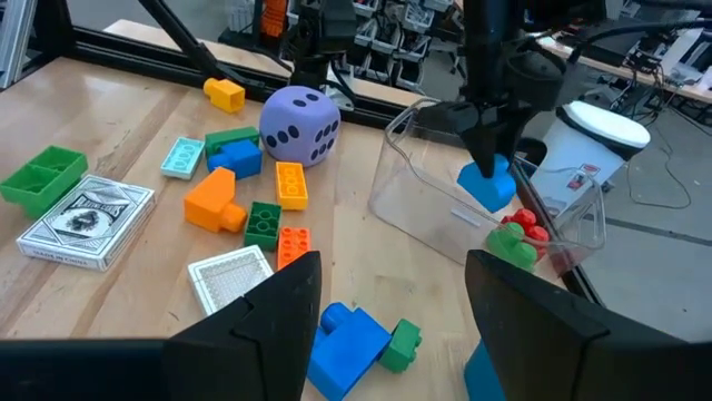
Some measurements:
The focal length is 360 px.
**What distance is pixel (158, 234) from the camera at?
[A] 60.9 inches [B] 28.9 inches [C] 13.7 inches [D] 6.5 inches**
C

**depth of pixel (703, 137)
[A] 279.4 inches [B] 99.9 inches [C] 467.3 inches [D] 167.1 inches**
D

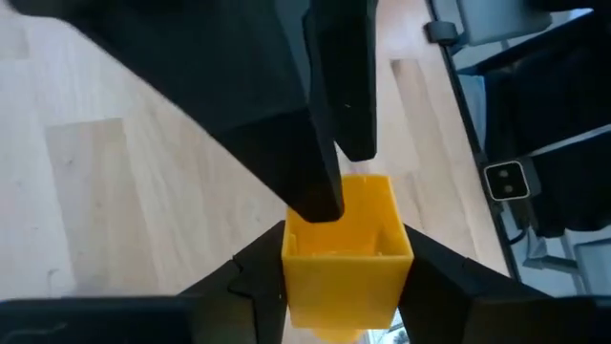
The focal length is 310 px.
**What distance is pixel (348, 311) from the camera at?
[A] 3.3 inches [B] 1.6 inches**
A

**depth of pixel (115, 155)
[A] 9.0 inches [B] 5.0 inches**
A

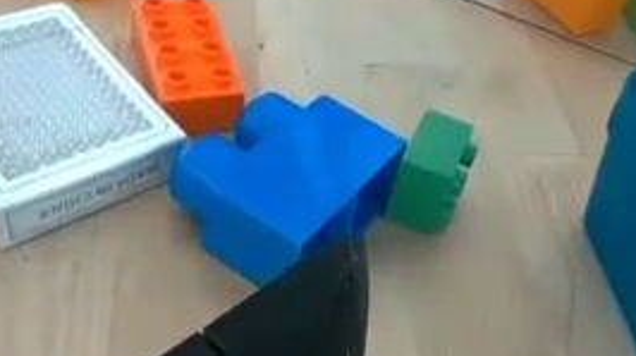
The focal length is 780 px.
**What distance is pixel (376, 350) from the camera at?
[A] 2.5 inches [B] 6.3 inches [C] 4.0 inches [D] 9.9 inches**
D

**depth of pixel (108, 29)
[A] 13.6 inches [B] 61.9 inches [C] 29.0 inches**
A

